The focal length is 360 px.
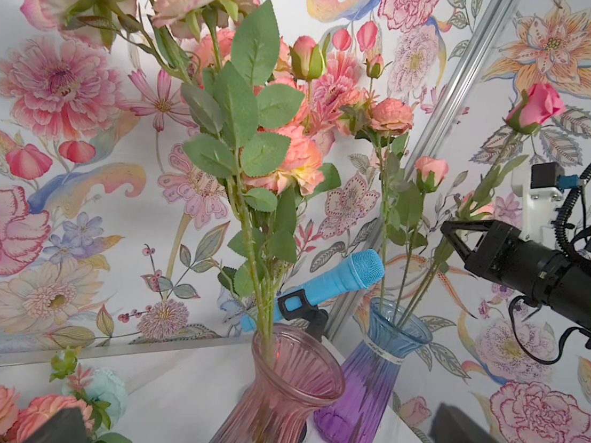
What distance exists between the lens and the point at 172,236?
1.789ft

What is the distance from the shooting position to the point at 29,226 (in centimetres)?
41.1

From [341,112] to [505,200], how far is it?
37.4 cm

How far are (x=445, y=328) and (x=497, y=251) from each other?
1.275ft

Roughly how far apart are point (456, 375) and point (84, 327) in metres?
0.693

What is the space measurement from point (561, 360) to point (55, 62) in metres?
0.843

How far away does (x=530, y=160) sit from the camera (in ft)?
2.366

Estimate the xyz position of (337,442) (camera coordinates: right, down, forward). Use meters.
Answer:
(0.063, 0.328, 0.574)

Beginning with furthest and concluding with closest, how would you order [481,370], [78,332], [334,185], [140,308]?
[481,370] > [140,308] > [78,332] > [334,185]

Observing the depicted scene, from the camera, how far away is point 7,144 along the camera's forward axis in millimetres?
365

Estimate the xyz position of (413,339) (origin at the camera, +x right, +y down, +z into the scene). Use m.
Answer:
(0.164, 0.157, 0.527)

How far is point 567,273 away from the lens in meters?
0.408

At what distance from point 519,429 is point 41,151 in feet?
2.780

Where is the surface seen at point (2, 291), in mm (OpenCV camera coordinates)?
(-374, 83, 420)

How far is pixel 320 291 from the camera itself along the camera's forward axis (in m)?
0.511

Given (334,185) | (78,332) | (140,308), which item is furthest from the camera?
(140,308)

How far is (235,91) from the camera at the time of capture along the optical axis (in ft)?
0.767

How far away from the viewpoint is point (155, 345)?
0.600 m

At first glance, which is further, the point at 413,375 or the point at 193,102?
the point at 413,375

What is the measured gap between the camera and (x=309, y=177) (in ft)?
0.995

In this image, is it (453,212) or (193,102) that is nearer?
(193,102)

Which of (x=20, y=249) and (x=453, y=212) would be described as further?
(x=453, y=212)

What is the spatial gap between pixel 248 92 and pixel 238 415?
0.294 m
